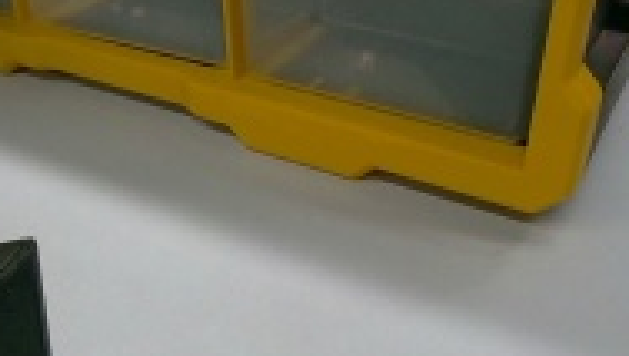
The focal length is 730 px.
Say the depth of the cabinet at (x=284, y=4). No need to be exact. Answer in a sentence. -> Measured from the camera, the cabinet at (x=284, y=4) is 11 inches away.
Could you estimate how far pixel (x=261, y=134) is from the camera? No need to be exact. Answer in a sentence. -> In camera coordinates, pixel (x=261, y=134) has a depth of 11 inches.
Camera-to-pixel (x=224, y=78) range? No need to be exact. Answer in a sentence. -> The scene depth at pixel (x=224, y=78) is 11 inches.
